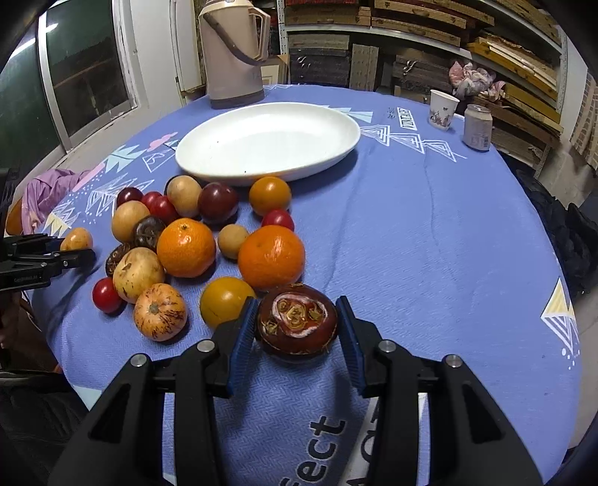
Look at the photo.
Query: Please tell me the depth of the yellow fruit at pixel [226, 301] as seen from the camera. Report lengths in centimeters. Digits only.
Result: 12.9
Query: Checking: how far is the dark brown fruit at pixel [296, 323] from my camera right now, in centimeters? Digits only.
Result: 10.1
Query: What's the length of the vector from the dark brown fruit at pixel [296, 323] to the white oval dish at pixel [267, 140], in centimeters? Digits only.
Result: 29.4
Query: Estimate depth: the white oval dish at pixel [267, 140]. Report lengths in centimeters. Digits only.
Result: 31.8
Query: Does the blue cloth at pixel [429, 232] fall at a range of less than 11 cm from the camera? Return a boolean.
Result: false
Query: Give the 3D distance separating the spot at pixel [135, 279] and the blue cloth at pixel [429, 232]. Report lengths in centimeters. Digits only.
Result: 25.3
